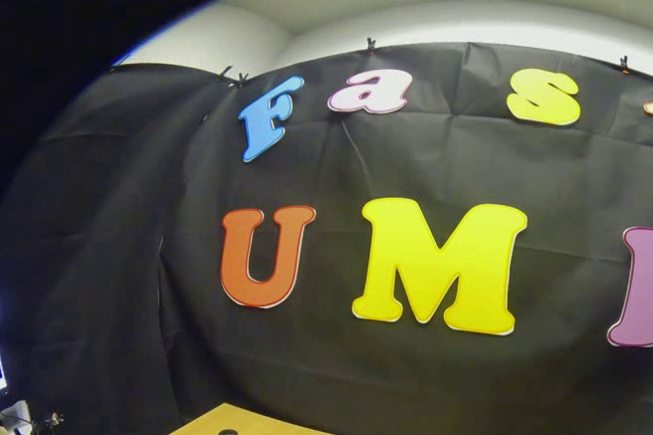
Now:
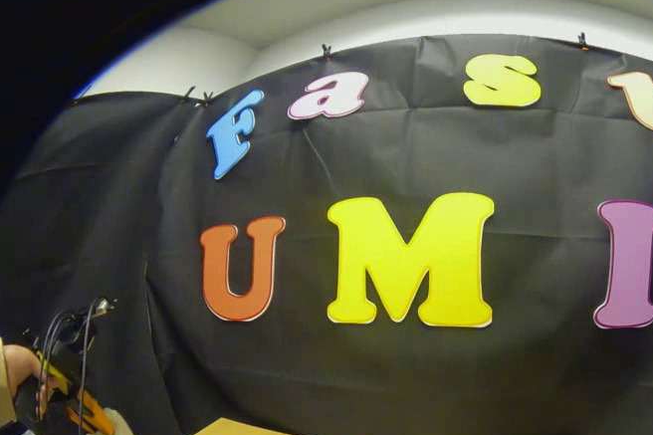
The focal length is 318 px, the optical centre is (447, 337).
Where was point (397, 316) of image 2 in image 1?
[423, 317]
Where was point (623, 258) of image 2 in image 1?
[640, 282]
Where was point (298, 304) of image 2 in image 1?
[319, 295]
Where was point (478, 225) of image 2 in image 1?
[510, 238]
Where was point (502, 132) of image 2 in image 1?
[539, 149]
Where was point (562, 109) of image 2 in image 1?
[598, 132]
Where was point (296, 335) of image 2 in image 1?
[313, 327]
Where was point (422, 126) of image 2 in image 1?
[463, 134]
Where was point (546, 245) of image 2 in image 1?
[571, 263]
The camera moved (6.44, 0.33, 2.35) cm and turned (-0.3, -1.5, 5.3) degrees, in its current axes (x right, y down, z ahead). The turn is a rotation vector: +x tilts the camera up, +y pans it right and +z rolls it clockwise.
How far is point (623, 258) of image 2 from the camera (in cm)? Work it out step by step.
Match in image 1: (640, 282)
Lens distortion: too large to triangulate
Depth ≈ 61.1 cm
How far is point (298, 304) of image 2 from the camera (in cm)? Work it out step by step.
Match in image 1: (319, 295)
Lens distortion: too large to triangulate
Depth ≈ 71.3 cm
